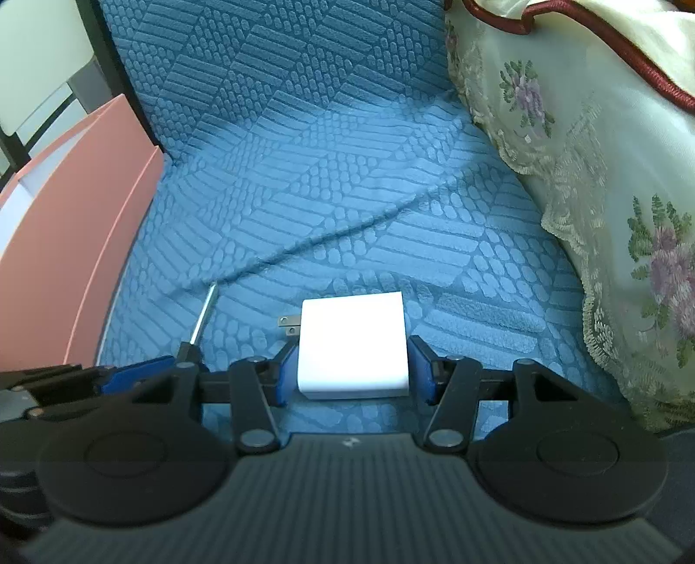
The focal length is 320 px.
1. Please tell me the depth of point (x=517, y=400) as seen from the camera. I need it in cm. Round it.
7 centimeters
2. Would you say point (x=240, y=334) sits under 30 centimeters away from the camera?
yes
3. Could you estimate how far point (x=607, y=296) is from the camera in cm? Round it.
12 centimeters
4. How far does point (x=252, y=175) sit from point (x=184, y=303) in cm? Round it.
14 centimeters
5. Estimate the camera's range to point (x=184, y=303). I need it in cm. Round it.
22 centimeters
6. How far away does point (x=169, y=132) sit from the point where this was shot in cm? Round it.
32 centimeters
